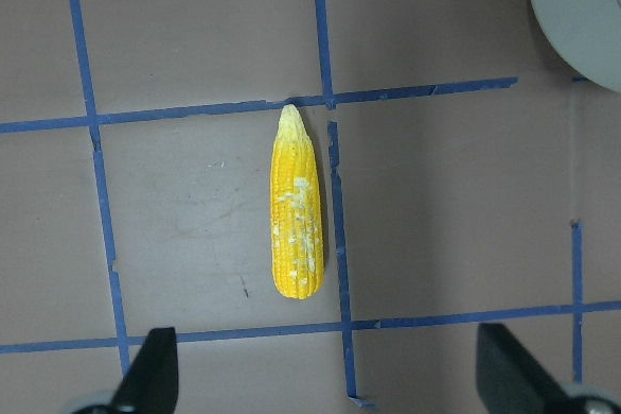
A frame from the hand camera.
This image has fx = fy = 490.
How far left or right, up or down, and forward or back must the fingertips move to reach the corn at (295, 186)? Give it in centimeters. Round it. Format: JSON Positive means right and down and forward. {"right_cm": -1, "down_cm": 0, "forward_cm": 28}
